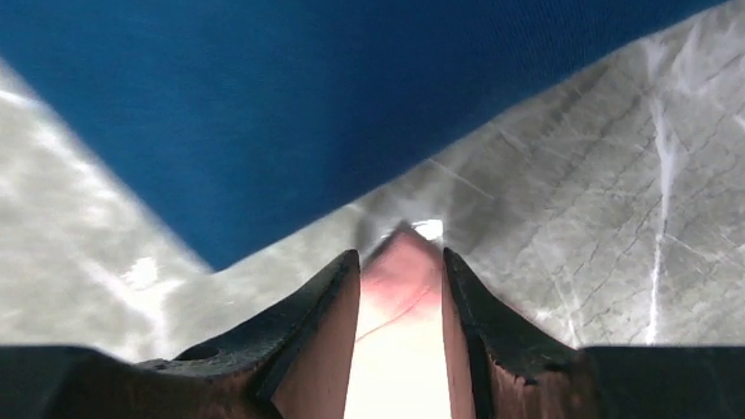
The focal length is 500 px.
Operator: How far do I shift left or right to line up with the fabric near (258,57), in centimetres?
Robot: left by 2.4
